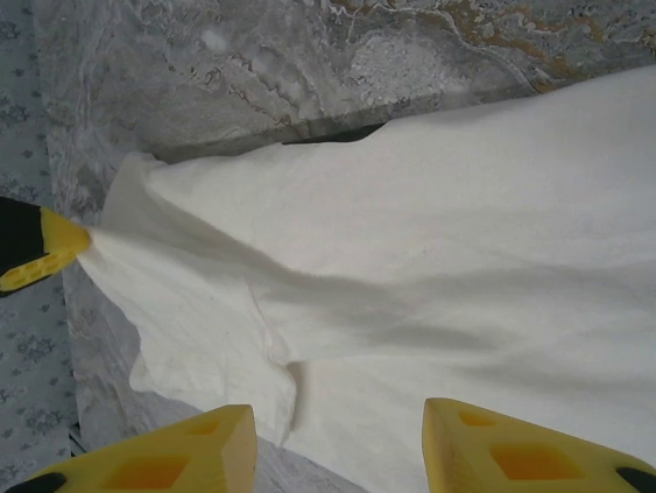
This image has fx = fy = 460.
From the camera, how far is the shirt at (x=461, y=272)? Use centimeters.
20.2
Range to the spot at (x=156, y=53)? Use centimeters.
38.0
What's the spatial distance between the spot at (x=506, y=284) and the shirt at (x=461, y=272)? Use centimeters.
2.1
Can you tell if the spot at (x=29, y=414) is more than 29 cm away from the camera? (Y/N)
Y
